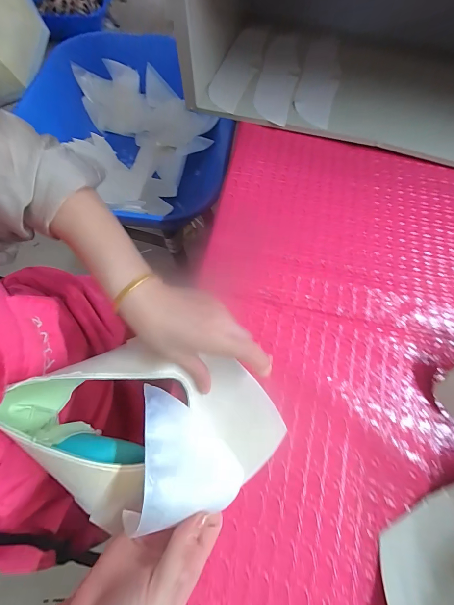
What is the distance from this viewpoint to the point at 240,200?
375 mm

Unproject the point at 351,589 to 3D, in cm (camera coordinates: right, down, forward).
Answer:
(10.0, 22.7, 25.7)

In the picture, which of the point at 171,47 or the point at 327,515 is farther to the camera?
the point at 171,47

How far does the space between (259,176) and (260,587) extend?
1.418 feet

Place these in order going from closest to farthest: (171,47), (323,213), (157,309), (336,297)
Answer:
(157,309) < (336,297) < (323,213) < (171,47)

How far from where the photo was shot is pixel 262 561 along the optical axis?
0.856ft

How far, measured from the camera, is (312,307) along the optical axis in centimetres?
33.0

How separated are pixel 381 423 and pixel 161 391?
214 millimetres

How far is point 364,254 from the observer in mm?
354

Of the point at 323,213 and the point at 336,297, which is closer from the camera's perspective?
the point at 336,297

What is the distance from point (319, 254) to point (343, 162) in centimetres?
16.3

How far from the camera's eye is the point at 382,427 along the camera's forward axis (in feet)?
0.954

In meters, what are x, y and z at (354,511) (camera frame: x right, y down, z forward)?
(0.112, 0.180, 0.273)

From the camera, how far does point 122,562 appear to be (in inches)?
9.00

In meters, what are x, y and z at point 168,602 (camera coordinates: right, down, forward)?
(-0.038, 0.191, 0.205)

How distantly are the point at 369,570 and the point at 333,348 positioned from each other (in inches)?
7.05

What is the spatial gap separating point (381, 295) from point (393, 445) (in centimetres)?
15.2

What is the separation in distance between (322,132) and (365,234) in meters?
0.183

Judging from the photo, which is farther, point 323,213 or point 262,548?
point 323,213

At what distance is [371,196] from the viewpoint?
15.10 inches

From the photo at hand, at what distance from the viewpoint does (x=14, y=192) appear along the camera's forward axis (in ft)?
0.774

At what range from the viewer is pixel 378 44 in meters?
0.469

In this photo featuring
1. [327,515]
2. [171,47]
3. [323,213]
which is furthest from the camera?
[171,47]
